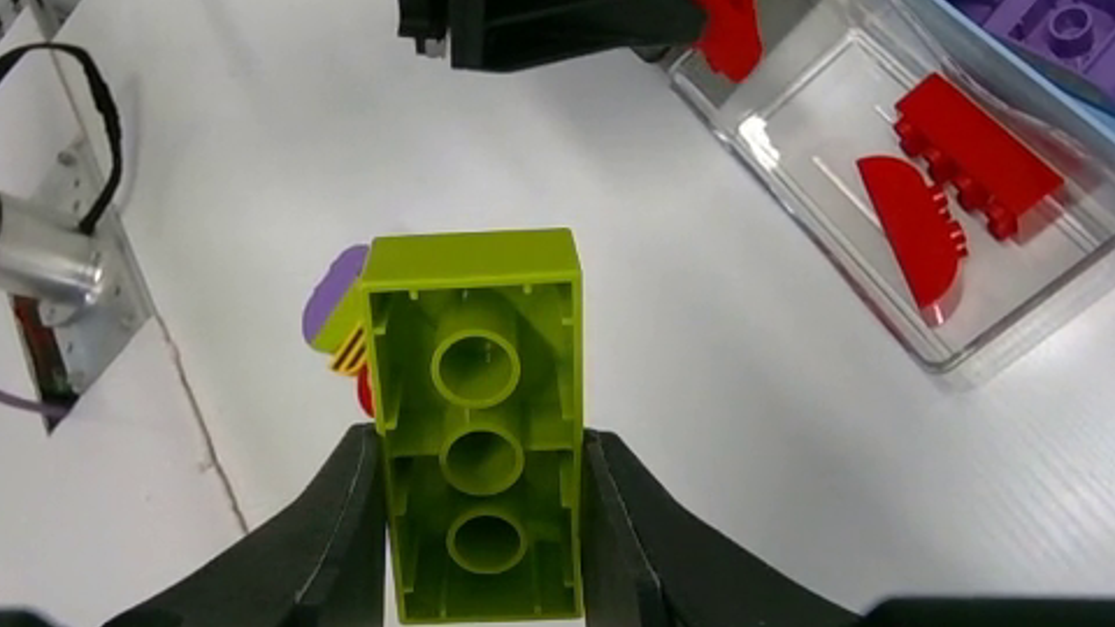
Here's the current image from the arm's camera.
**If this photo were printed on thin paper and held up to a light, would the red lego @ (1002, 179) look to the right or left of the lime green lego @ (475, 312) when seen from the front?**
Right.

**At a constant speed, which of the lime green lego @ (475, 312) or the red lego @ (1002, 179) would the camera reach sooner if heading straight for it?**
The lime green lego.

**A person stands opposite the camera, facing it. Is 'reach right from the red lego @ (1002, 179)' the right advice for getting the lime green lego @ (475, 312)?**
Yes.

